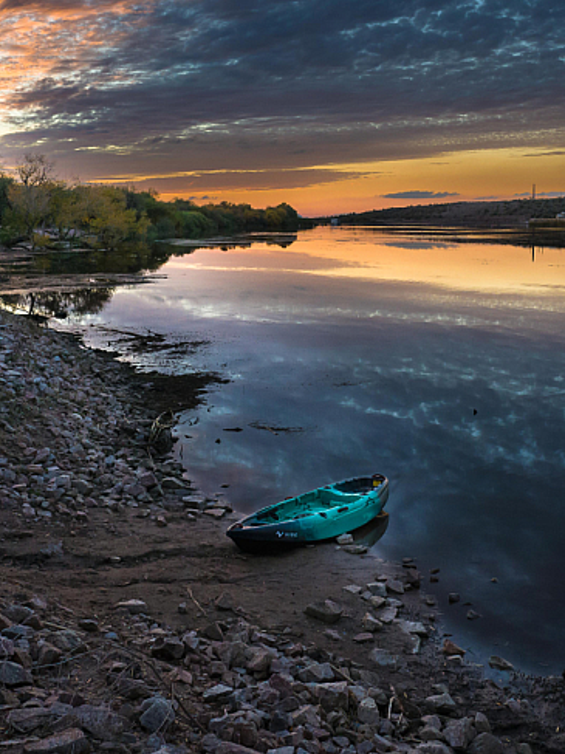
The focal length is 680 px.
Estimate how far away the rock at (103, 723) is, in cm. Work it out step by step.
Opposite edges: (74, 708), (118, 739)
True span ≈ 31.1 cm
Span in pixels = √((118 − 74)² + (739 − 708)²) = 54 px
Distance = focal length × true span / span in pixels = 680 × 31.1 / 54 = 391.6 cm
